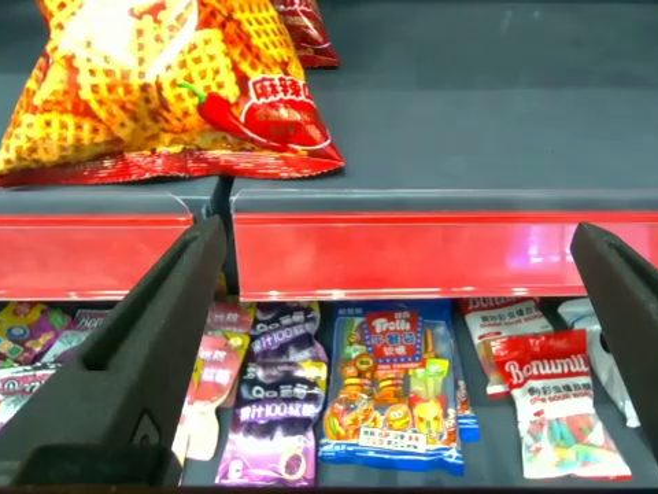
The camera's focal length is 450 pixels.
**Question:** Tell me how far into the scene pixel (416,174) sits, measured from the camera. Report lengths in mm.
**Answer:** 243 millimetres

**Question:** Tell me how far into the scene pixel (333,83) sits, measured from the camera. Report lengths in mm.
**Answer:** 315 millimetres

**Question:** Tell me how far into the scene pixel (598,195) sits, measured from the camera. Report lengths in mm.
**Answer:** 225 millimetres

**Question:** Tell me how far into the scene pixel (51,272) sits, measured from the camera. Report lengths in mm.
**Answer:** 275 millimetres

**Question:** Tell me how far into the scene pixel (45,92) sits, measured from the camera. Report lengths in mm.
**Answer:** 242 millimetres

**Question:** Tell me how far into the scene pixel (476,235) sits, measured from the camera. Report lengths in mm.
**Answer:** 242 millimetres

